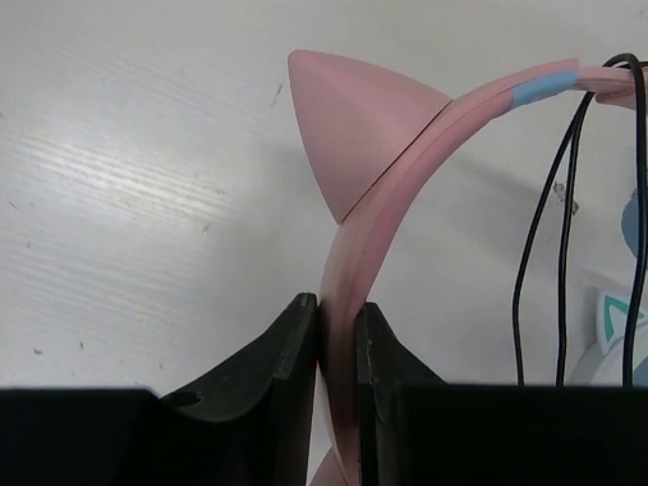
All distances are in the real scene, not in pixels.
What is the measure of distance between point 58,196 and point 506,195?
0.31 metres

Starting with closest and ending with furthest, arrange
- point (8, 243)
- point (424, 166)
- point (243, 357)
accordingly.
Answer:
1. point (243, 357)
2. point (424, 166)
3. point (8, 243)

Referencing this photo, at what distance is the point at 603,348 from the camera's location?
372 millimetres

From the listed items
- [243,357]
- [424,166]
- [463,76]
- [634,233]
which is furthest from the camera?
[463,76]

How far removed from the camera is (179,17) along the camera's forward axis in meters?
0.34

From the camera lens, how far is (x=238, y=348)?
1.148 feet

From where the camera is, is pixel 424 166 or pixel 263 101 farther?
pixel 263 101

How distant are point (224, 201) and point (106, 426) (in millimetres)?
316

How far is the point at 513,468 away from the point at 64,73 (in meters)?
0.36

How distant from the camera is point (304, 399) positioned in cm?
11.4

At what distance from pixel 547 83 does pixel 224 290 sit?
26.1 centimetres

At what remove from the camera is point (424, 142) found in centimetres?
12.9

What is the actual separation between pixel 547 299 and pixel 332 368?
1.020ft

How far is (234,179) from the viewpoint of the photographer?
1.134ft

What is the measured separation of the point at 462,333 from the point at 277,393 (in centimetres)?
32.0

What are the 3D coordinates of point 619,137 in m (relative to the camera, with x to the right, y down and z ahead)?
(0.242, -0.087, 0.396)

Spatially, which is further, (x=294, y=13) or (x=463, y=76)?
(x=463, y=76)

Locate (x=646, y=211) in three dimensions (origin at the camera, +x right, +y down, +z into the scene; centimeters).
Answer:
(11.7, -1.1, 17.4)

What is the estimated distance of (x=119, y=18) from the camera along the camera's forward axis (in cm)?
33.0

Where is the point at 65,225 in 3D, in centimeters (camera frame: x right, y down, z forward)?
(-16.4, -1.1, 32.9)

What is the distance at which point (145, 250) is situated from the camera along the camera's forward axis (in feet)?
1.11

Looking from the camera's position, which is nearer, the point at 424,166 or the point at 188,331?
the point at 424,166

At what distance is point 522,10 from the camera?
0.38 metres
